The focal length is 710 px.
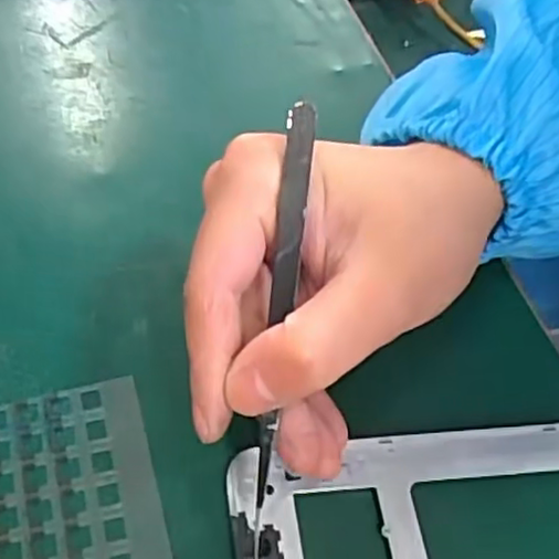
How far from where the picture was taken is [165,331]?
0.836ft

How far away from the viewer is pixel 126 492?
0.736ft

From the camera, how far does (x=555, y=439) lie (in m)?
0.25

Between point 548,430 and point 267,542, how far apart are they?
0.10 meters

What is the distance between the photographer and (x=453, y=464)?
24.3cm

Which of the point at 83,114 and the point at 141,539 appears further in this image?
the point at 83,114

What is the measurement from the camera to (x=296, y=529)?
8.79 inches

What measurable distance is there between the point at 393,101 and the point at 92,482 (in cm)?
18.1

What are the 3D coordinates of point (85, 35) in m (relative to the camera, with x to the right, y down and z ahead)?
(-0.095, -0.119, 0.338)

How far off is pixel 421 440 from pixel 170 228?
12.1cm

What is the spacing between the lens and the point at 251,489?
0.741 feet

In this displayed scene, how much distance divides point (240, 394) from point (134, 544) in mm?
62

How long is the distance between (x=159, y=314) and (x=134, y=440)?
0.158ft

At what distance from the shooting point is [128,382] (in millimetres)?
243

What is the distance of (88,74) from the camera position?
325 mm

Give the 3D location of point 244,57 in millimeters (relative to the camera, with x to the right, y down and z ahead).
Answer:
(-18, -107, 345)

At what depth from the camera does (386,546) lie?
0.741ft

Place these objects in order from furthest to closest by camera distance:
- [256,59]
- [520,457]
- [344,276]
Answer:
[256,59]
[520,457]
[344,276]

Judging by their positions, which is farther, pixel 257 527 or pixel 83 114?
pixel 83 114

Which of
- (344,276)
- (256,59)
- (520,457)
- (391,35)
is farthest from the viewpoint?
(391,35)

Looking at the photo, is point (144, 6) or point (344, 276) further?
point (144, 6)

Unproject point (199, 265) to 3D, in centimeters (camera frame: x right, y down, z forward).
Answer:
(-2.3, -0.4, 20.3)

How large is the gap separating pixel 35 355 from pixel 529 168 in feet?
0.58
